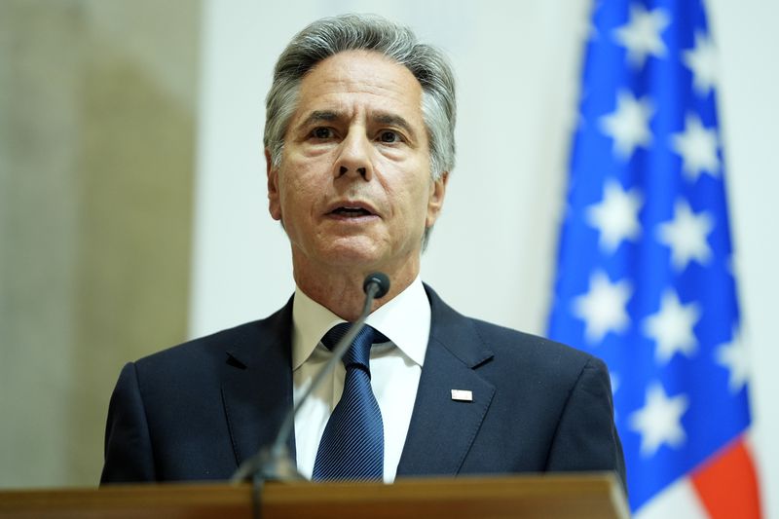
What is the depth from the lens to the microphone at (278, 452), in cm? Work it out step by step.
Opposite edges: (389, 280), (254, 483)
Physical size parallel to the image plane ≈ 18.5 cm
Size in the image = √((389 − 254)² + (483 − 280)²) = 244 px
Focal length ≈ 4200 px
Depth = focal length × physical size / size in the image = 4200 × 18.5 / 244 = 318.4 cm
